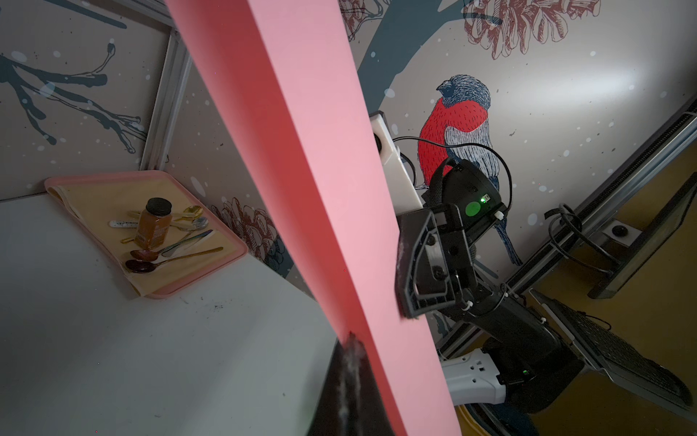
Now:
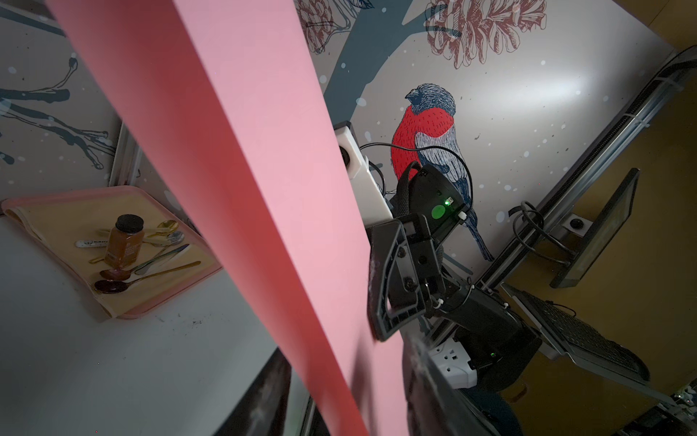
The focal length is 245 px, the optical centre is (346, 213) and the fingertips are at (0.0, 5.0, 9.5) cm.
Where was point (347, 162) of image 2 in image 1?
[379, 148]
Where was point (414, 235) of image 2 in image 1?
[445, 226]
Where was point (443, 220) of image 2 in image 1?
[477, 219]
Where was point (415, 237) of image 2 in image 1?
[446, 227]
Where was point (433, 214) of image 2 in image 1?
[467, 211]
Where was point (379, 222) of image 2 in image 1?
[409, 210]
